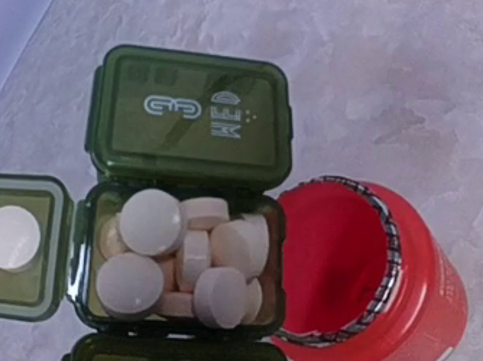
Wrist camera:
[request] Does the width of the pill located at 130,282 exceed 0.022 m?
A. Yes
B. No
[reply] B
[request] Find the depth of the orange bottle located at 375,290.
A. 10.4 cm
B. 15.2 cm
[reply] A
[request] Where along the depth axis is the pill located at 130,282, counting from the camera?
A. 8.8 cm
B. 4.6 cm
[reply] A
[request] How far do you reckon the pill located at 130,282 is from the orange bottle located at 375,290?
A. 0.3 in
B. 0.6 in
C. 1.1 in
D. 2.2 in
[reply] D
